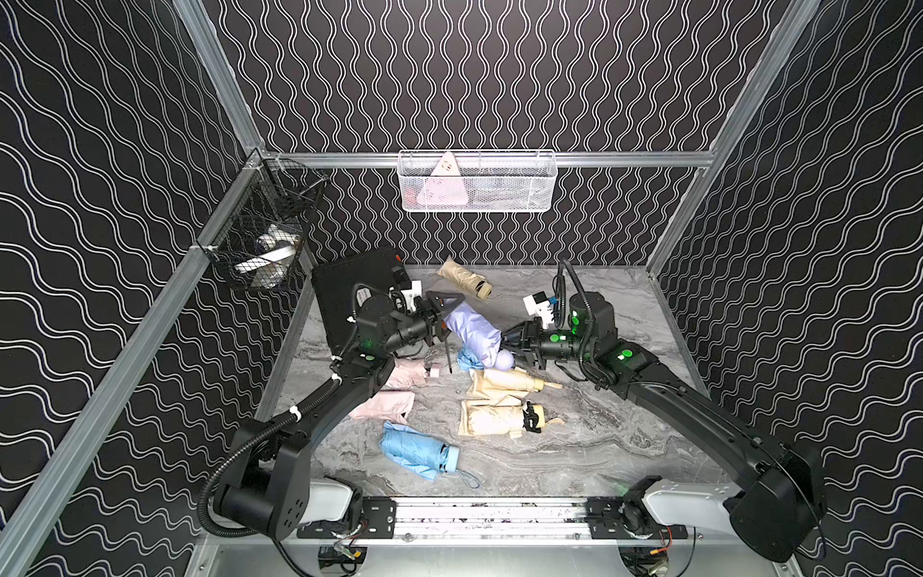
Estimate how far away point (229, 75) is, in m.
0.798
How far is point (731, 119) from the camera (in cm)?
87.7
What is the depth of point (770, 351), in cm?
76.4
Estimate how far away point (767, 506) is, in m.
0.402
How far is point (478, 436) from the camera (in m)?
0.869
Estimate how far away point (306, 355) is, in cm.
101.3
